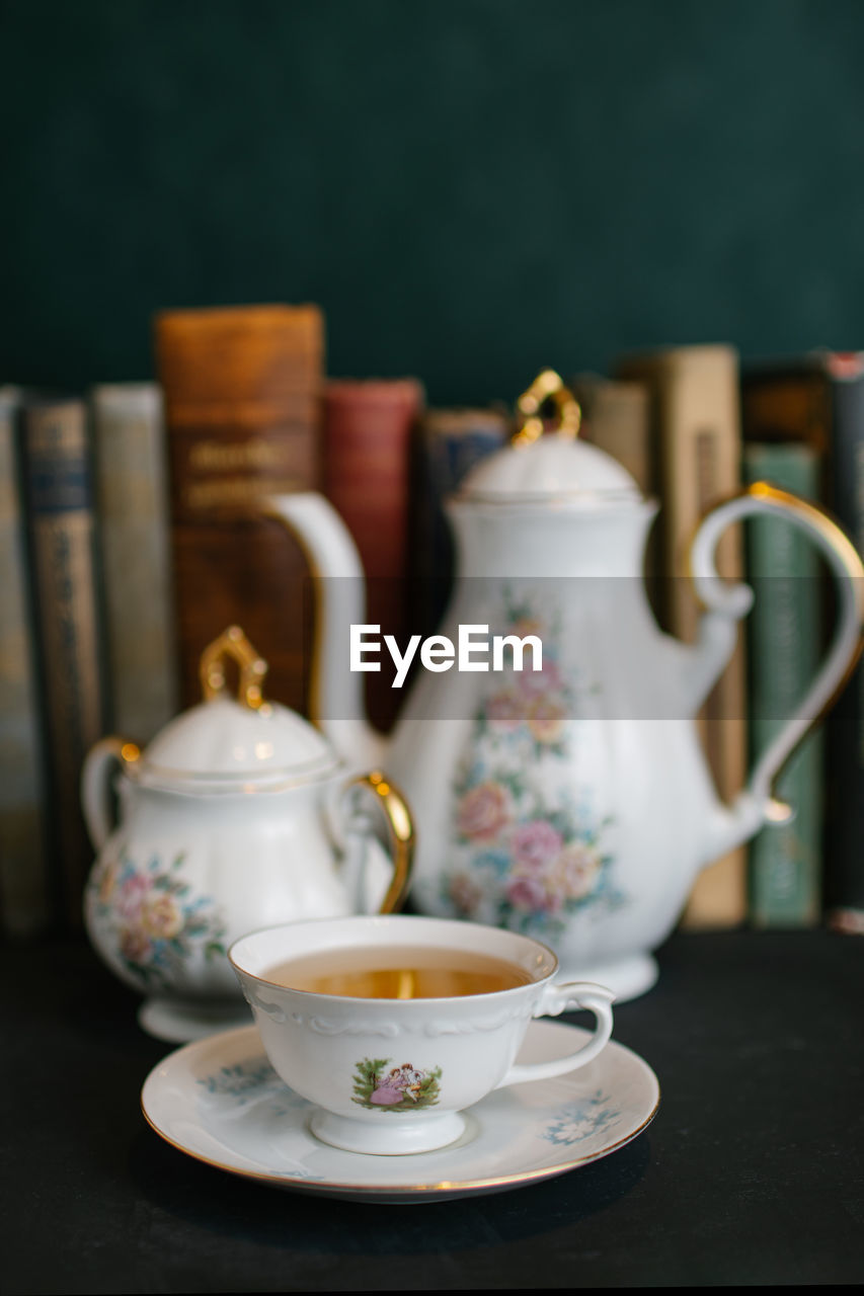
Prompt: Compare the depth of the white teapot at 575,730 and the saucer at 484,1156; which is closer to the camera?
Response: saucer

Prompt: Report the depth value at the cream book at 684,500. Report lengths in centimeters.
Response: 88.7

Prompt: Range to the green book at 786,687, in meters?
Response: 0.892

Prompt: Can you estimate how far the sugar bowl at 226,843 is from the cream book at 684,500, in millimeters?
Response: 243

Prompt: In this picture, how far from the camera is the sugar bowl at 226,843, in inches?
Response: 30.6

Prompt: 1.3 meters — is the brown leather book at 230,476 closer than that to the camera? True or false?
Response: True.

